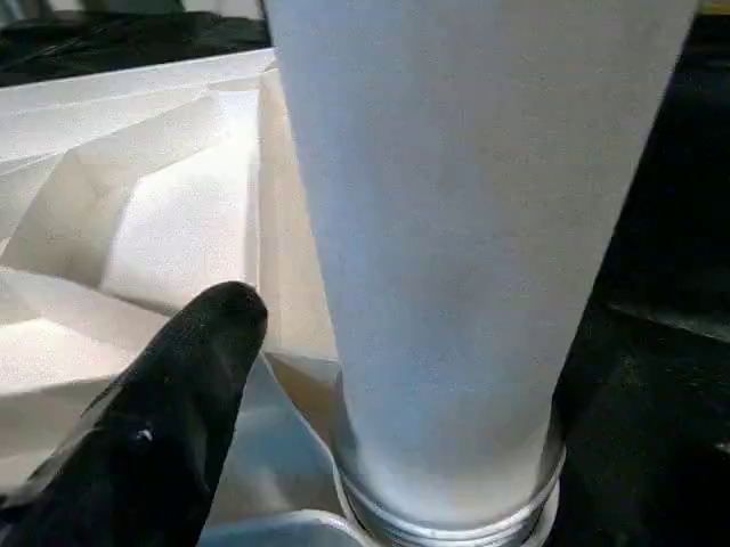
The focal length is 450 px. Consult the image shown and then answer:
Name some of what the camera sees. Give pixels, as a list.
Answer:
- leg [456,251]

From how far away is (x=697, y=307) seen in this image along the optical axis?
0.17 meters
